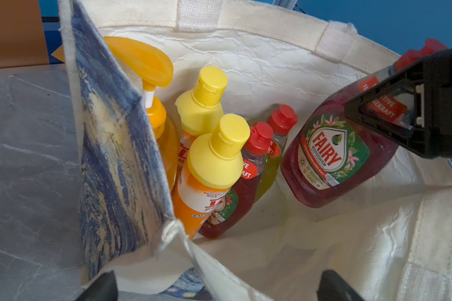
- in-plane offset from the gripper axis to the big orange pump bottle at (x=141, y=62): 5.4 centimeters left and 5.7 centimeters up
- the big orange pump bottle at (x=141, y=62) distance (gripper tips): 13.6 centimeters
